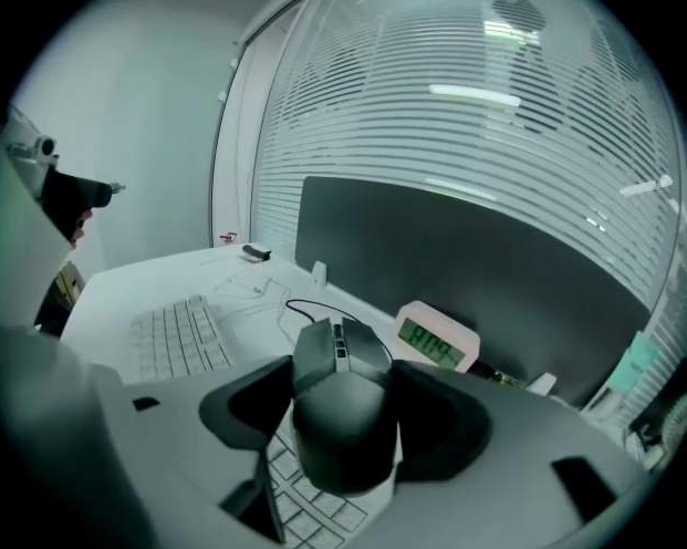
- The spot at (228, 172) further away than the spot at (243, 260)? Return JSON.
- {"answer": true}
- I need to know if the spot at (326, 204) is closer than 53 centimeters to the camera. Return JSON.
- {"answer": true}
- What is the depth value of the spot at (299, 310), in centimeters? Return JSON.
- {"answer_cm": 31}
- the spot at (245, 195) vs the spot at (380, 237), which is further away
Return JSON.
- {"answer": "spot at (245, 195)"}
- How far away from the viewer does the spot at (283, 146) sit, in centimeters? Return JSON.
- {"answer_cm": 48}
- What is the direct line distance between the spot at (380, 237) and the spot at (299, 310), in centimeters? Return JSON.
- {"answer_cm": 21}
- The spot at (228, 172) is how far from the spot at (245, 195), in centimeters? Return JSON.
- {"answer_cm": 28}
